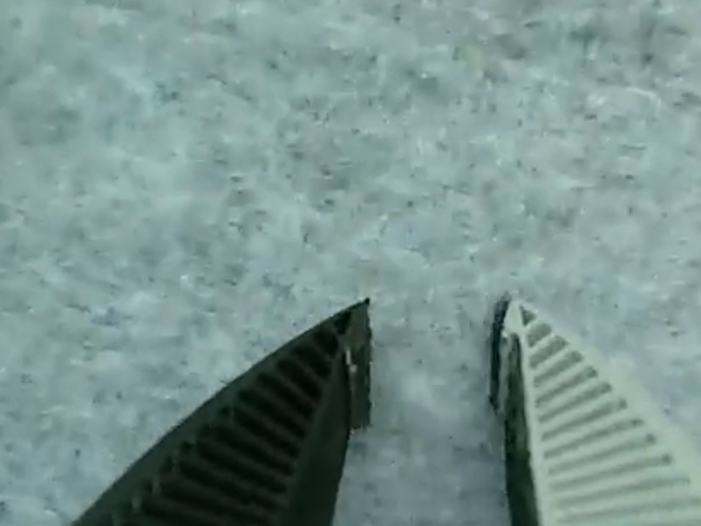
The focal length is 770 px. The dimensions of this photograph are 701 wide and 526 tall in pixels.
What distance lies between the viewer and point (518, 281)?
124mm

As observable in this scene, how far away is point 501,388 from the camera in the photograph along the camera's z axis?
0.125 metres

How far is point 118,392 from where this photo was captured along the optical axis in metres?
0.145

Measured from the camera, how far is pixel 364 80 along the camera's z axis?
0.113 metres

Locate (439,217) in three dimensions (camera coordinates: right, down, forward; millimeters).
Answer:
(14, -7, 121)

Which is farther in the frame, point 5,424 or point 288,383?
point 5,424

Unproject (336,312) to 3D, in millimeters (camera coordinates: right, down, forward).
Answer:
(-2, 8, 130)

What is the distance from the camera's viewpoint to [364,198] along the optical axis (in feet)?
0.392

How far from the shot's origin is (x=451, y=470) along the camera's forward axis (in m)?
0.126

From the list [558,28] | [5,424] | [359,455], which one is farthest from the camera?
[5,424]

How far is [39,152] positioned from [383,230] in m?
0.054

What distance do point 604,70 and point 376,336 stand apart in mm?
54

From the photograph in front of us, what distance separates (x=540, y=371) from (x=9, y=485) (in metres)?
0.102

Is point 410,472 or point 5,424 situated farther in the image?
point 5,424

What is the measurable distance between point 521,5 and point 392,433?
0.070 metres

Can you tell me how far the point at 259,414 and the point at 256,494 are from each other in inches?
0.59

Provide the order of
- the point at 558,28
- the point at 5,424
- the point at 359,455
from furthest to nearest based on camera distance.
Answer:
the point at 5,424 → the point at 359,455 → the point at 558,28

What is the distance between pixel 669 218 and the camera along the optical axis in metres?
0.112

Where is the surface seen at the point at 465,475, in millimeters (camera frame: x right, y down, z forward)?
(19, 35, 126)

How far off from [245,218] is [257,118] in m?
0.017

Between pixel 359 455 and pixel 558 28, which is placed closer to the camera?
pixel 558 28

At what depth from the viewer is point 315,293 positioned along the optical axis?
5.15 inches

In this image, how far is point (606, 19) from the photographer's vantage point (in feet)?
0.349
